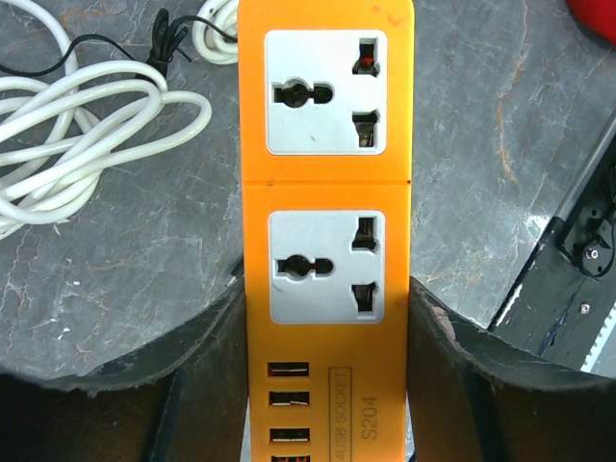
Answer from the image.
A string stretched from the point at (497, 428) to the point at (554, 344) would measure 397 mm.
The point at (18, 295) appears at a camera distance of 276 mm.
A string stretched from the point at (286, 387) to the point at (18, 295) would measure 234 mm.
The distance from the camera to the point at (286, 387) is 125 mm.
